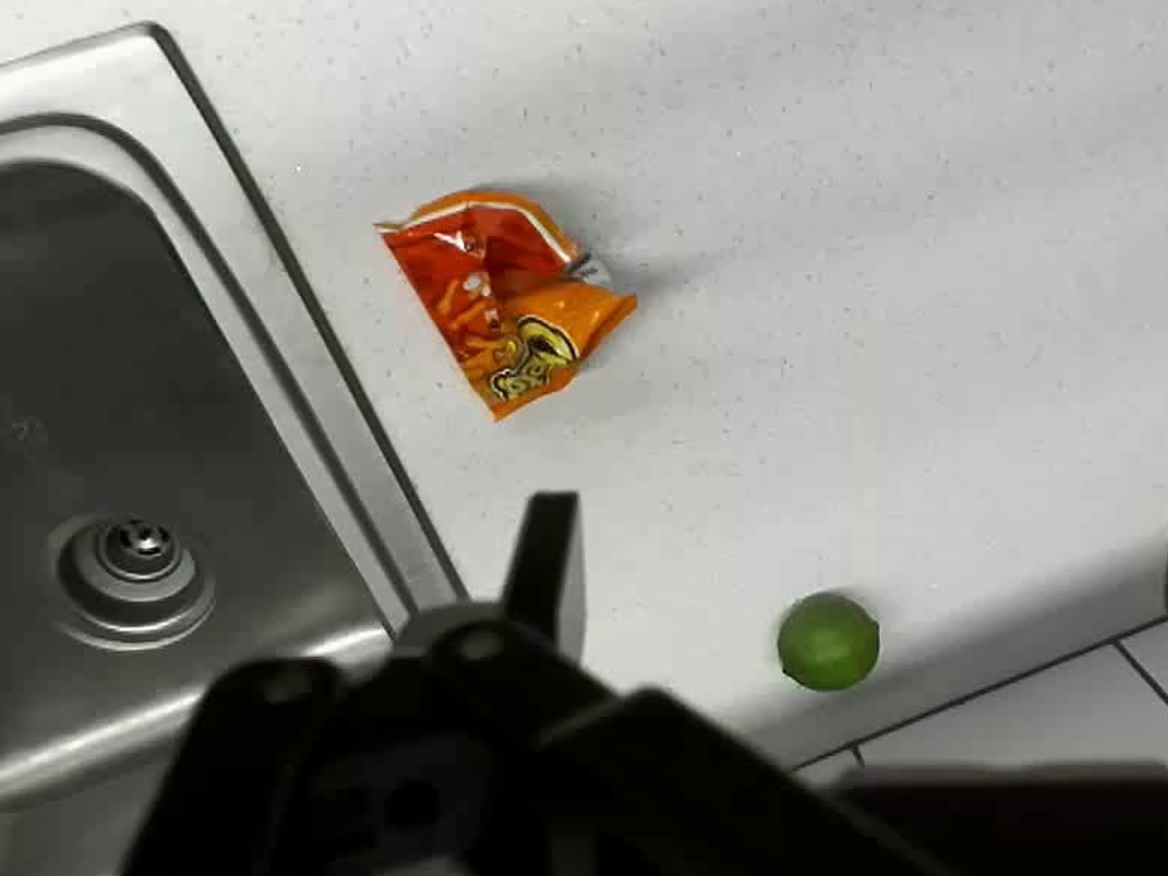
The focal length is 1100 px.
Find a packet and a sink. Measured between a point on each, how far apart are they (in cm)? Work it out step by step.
Packet: pixel (499, 304), depth ≈ 53.0 cm
Sink: pixel (269, 328), depth ≈ 55.1 cm
Gap in the image plane ≈ 11.9 cm
Depth gap = 55.1 - 53.0 = 2.1 cm
Distance = √(gap in the image plane² + depth gap²) = √(11.9² + 2.1²) = 12.1 cm
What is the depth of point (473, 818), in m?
0.110
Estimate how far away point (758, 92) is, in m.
0.555
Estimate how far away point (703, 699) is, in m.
0.726
